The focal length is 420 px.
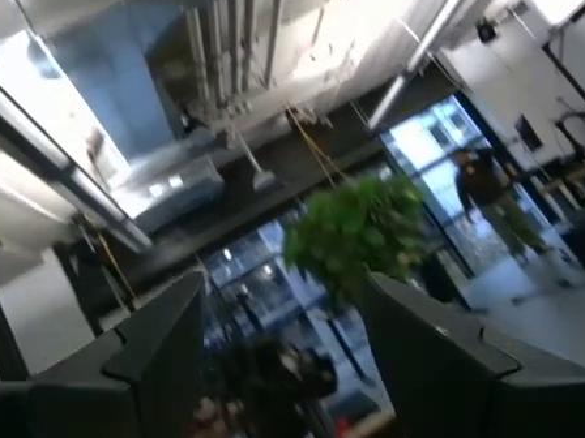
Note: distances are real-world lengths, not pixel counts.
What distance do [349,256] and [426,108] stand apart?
5054 millimetres

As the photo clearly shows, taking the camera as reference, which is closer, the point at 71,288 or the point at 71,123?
the point at 71,123

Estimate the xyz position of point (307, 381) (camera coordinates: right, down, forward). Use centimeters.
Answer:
(2.0, 23.3, 61.1)

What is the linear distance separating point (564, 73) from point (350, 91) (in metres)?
2.080

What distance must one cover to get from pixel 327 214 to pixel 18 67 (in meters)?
1.972

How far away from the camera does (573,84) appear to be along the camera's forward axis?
161.38 inches

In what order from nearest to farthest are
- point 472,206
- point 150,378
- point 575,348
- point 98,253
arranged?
point 150,378 → point 575,348 → point 98,253 → point 472,206

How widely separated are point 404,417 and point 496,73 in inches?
207.23

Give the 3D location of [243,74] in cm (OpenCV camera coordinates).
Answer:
(-43.1, -125.1, 365.5)

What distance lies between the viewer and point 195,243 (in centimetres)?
478.7

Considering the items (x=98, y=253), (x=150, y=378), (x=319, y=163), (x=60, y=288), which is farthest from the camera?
(x=319, y=163)

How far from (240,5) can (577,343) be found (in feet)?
10.252

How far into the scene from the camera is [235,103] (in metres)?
3.933

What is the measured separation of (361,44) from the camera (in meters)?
4.261

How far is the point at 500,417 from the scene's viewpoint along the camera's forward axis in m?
0.062

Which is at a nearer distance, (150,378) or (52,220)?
(150,378)

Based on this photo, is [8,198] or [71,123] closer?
[71,123]

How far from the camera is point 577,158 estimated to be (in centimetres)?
377.3

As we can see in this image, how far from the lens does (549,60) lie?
4.259 meters

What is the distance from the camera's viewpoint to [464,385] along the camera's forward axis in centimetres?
6.9

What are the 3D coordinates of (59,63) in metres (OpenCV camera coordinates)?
(-1.151, -0.772, 1.987)

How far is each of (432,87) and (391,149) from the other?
3.042 ft

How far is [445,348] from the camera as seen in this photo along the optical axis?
7.4 centimetres
